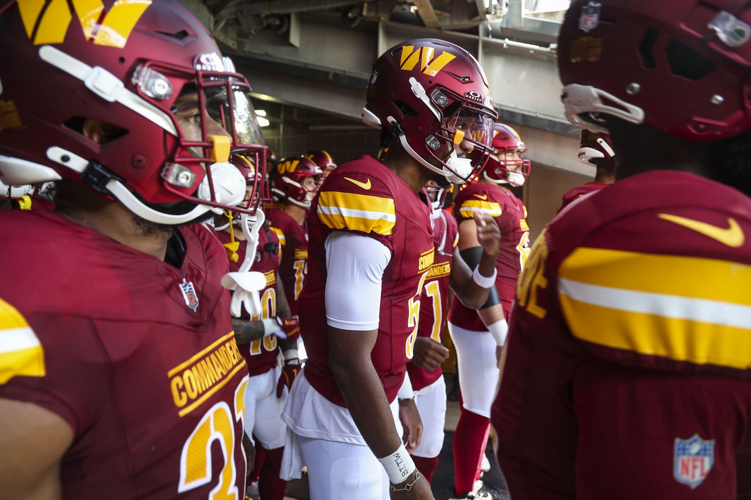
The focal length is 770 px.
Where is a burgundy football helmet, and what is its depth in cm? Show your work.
Position in the image: (433, 106)
Opposite edges: (393, 47), (478, 170)
Apparent size = sqrt((478 - 393)^2 + (170 - 47)^2) = 150 px
Actual size: about 33.8 cm
Depth = focal length * actual size / apparent size = 770 * 33.8 / 150 = 173.5 cm
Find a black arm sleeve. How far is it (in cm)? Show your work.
Position in the image: (472, 264)
Opposite edges: (468, 248), (494, 305)
Apparent size = sqrt((494 - 468)^2 + (305 - 248)^2) = 63 px
Actual size: about 19.4 cm
Depth = focal length * actual size / apparent size = 770 * 19.4 / 63 = 237.1 cm
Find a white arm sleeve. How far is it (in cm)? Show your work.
Position in the image: (354, 280)
Opposite edges: (353, 329), (354, 234)
Apparent size = sqrt((354 - 353)^2 + (329 - 234)^2) = 95 px
Actual size: about 18.5 cm
Depth = focal length * actual size / apparent size = 770 * 18.5 / 95 = 149.9 cm
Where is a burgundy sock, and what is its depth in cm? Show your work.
Position in the image: (469, 448)
Opposite edges: (462, 492), (474, 413)
Apparent size = sqrt((474 - 462)^2 + (492 - 413)^2) = 80 px
Actual size: about 25.3 cm
Depth = focal length * actual size / apparent size = 770 * 25.3 / 80 = 243.5 cm
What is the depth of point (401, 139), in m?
1.71
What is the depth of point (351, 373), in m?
1.49
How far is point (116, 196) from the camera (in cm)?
120.6
